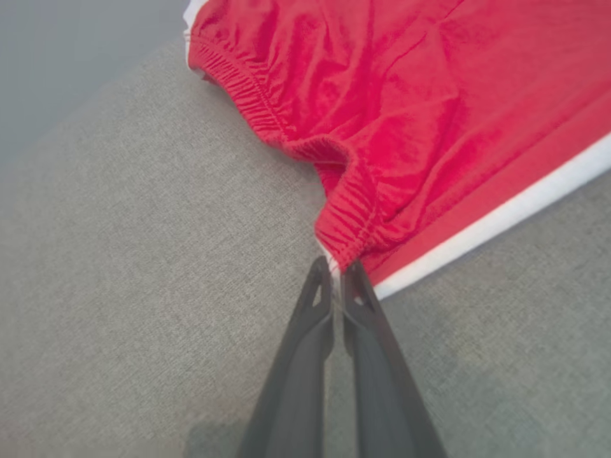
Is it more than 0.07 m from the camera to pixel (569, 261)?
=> Yes
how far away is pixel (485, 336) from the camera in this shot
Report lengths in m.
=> About 0.125 m
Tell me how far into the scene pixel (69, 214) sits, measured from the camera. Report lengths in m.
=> About 0.181 m
